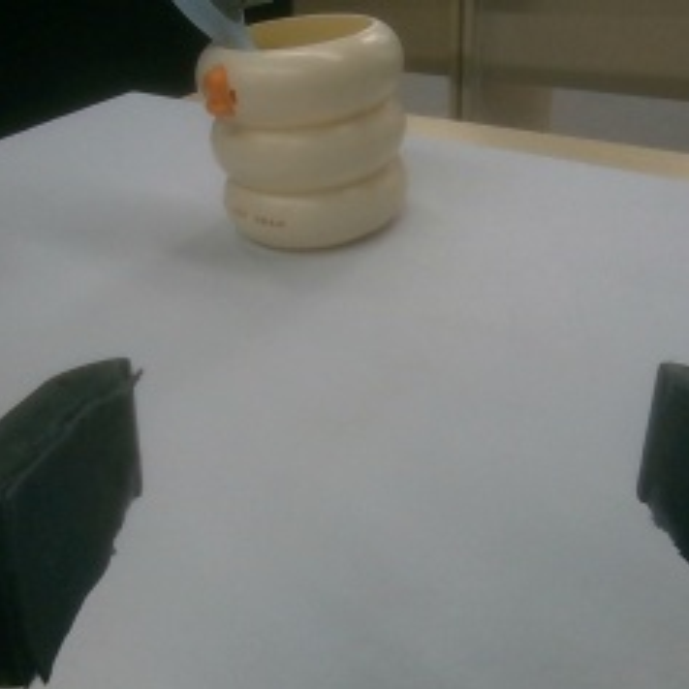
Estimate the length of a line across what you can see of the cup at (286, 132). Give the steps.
True span ≈ 9.7 cm
Edge pixels: (209, 136), (401, 128)
Span in the image = √((401 − 209)² + (136 − 128)²) = 192 px
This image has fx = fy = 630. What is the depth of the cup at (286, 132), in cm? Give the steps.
Distance = focal length × true span ÷ span in the image = 630 × 9.7 ÷ 192 = 31.8 cm
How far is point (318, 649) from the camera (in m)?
0.17
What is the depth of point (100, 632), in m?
0.18
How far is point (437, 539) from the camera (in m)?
0.19
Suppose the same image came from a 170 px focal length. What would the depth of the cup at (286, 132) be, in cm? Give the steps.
Distance = focal length × true span ÷ span in the image = 170 × 9.7 ÷ 192 = 8.6 cm
